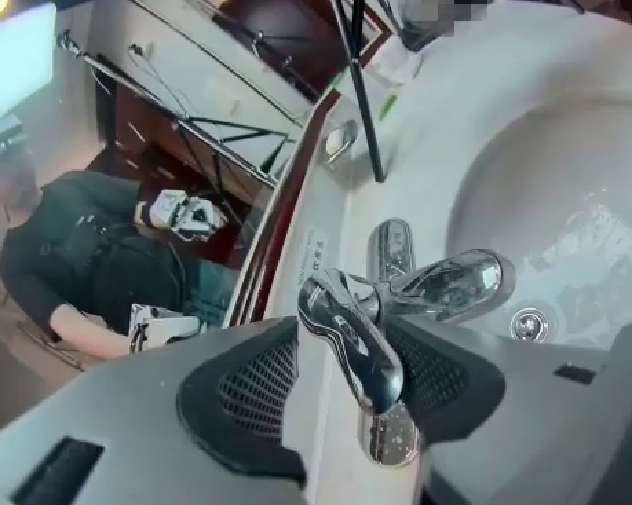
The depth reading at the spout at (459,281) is 4 inches.
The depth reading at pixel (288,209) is 11 inches.
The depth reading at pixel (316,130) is 15 inches.
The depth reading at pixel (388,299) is 6 inches.
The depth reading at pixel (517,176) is 6 inches.
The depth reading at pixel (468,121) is 8 inches.
